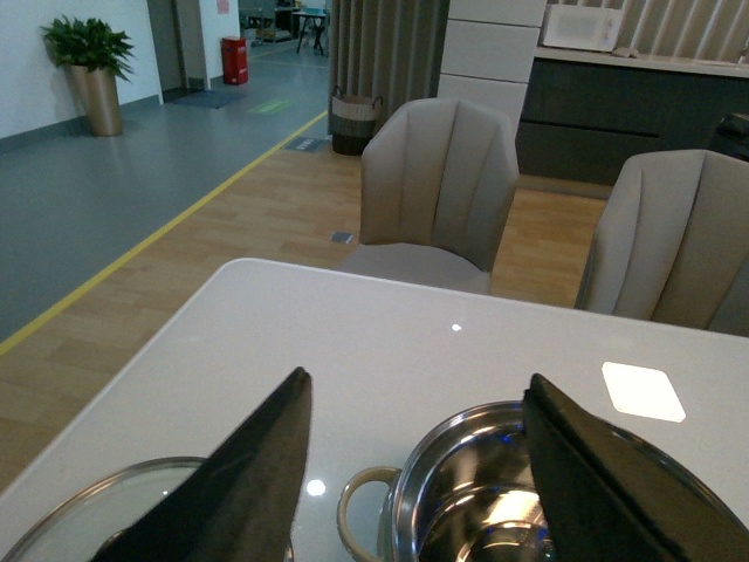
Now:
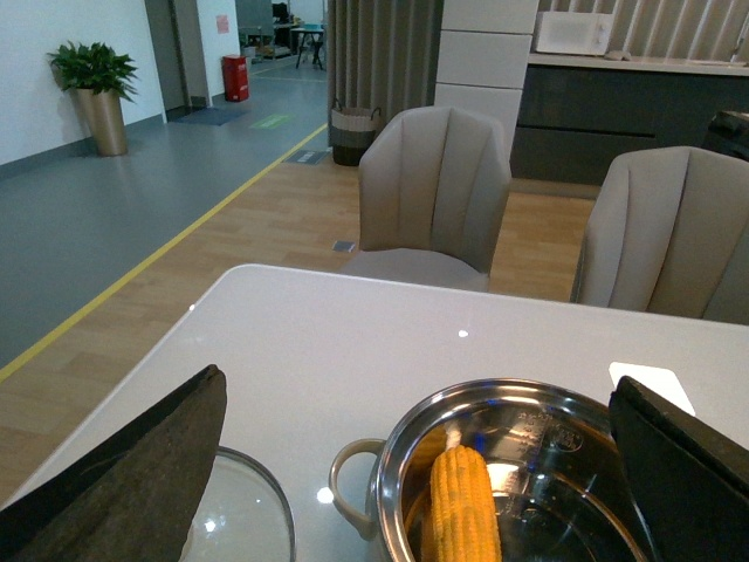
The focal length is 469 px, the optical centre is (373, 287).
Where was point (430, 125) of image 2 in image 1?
[436, 118]
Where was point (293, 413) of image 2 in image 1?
hidden
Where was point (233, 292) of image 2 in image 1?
[230, 287]
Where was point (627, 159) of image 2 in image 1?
[640, 161]
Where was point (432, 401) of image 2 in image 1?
[450, 424]
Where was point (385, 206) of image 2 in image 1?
[387, 199]
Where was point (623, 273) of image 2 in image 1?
[630, 277]
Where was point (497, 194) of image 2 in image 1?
[504, 192]
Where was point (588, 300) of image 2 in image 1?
[594, 302]
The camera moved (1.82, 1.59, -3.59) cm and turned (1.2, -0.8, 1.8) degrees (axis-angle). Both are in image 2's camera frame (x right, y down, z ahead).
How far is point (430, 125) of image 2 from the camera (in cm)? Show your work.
Match in image 1: (436, 118)
Lens distortion: small
Without the rotation = (436, 118) rotated by (-1.2, 0.8, -1.8) degrees = (437, 127)
Shift in x = 437 − 430 = 7 px, too small to triangulate
Depth ≈ 146.0 cm
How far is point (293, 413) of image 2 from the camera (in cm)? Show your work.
Match in image 1: hidden, so can't triangulate
Depth ≈ 56.9 cm
